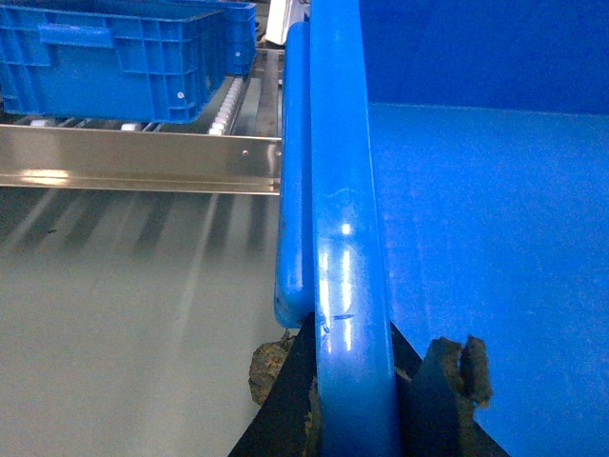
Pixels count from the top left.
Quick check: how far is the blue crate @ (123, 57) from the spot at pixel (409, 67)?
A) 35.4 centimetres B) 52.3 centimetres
B

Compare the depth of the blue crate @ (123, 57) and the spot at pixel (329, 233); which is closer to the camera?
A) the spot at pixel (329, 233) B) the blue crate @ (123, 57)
A

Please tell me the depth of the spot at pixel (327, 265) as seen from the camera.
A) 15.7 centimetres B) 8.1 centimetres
B

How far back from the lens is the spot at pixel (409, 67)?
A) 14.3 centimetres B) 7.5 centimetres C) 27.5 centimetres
C

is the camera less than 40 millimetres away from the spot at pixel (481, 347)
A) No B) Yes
A

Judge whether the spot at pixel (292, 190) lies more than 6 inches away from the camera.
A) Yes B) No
B

